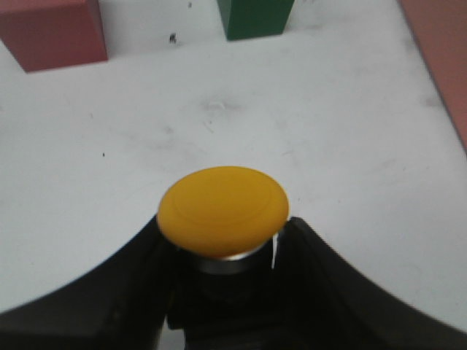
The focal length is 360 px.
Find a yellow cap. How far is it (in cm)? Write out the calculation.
Position in the image: (221, 211)
Endpoints: (159, 227), (286, 195)
Span in the image = √((286 - 159)² + (227 - 195)²) = 131 px
Real span ≈ 3.9 cm
Depth = focal length · real span / span in the image = 360 · 3.9 / 131 = 10.7 cm
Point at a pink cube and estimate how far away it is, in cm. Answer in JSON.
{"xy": [47, 34], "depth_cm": 23.6}
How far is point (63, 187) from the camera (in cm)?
24.3
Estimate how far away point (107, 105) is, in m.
0.266
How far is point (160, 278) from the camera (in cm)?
9.4
